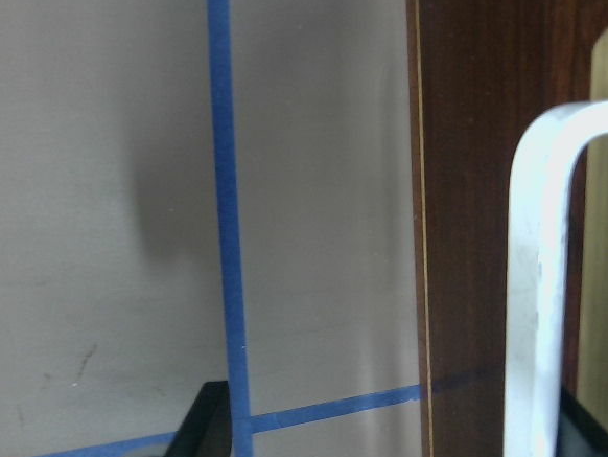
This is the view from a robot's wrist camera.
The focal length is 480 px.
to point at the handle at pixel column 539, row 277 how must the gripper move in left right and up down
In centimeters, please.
The planar move that aligns the end effector with the handle at pixel column 539, row 277 is 3.8 cm to the right and 4.6 cm up.
